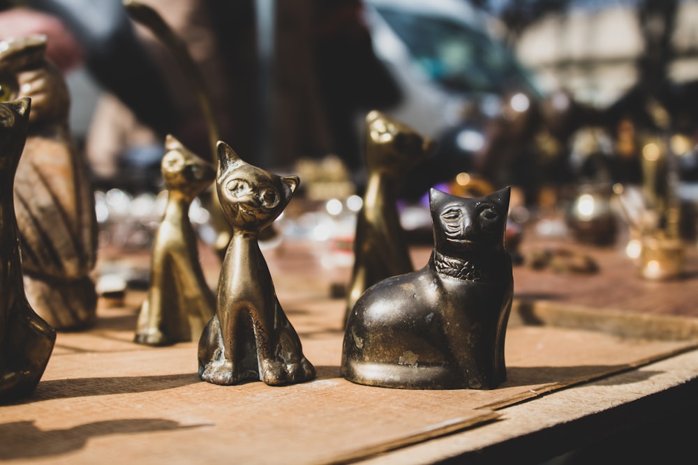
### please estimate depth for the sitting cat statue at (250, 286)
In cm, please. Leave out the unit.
48.9

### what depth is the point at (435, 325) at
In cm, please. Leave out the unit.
48.3

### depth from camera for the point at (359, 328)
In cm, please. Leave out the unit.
49.5

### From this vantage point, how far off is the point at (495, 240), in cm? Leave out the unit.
48.3

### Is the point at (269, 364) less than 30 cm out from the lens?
no

